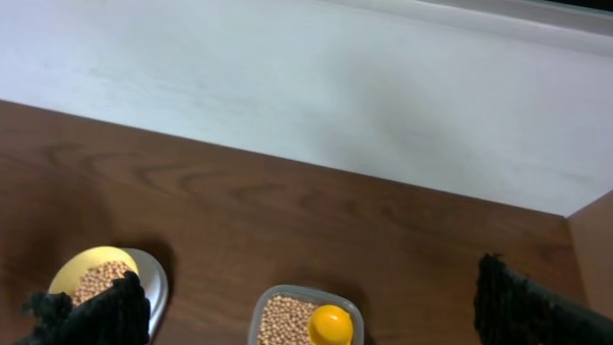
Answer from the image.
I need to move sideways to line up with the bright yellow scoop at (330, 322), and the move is 4.2cm right.
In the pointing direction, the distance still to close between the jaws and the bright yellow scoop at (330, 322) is 28.9cm.
